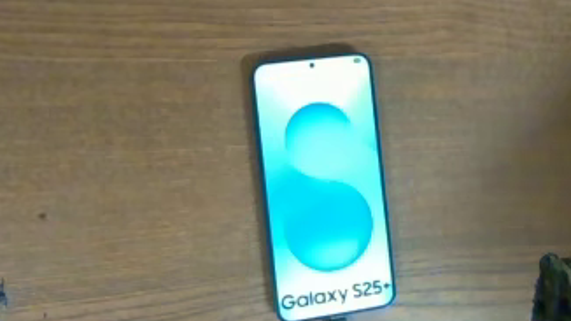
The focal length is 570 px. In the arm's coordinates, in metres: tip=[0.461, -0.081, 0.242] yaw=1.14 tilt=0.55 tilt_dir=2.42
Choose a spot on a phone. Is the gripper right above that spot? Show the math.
Phone: pixel (314, 93)
Going straight down, the gripper lands at: (198, 172)
Gap right in the image ≈ 0.068 m
Gap up in the image ≈ 0.049 m
Image right, in the arm's axes = (cos(yaw), sin(yaw)) = (cos(1.14), sin(1.14)) = (0.418, 0.909)
Image up, in the arm's axes = (-sin(yaw), cos(yaw)) = (-0.909, 0.418)
Move = gap right × image right + gap up × image up = 0.068 × (0.418, 0.909) + 0.049 × (-0.909, 0.418) = (-0.016, 0.082) m
Goal = tip + move = (0.461, -0.081) + (-0.016, 0.082) = (0.445, 0.001) m
Length of the move = √((-0.016)² + 0.082²) = 0.084 m
Lined up (within 0.02 m)? 0.084 ≥ 0.02, so no
